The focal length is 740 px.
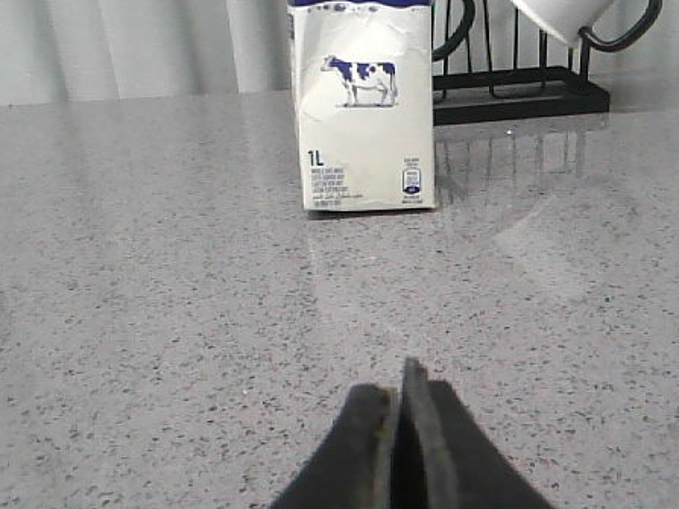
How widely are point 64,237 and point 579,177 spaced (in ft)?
1.008

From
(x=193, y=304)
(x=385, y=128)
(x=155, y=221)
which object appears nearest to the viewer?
(x=193, y=304)

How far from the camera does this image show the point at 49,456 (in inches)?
9.96

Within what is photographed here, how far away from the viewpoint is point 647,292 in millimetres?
312

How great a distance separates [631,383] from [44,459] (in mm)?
199

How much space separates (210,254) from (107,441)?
0.502 feet

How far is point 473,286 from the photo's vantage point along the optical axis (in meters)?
0.335

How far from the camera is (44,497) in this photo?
23.4cm

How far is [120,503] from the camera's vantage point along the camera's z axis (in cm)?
22.8

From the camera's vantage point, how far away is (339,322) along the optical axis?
0.315 m

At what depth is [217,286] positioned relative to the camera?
361 millimetres

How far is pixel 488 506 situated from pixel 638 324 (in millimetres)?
236

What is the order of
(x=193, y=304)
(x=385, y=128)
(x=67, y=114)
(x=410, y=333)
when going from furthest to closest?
(x=67, y=114), (x=385, y=128), (x=193, y=304), (x=410, y=333)

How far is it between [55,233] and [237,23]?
1.232 feet

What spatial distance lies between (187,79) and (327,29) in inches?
16.87

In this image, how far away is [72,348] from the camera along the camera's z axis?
1.045 feet

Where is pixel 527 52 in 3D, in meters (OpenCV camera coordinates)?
(0.194, -0.208, 0.758)

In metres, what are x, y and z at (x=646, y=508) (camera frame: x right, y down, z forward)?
(0.085, 0.070, 0.201)

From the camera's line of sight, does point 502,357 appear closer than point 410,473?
No

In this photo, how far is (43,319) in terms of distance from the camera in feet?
1.135

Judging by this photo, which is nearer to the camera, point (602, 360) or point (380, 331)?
point (602, 360)

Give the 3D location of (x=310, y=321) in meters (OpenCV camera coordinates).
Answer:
(-0.012, 0.029, 0.319)

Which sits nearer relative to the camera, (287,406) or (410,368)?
(410,368)
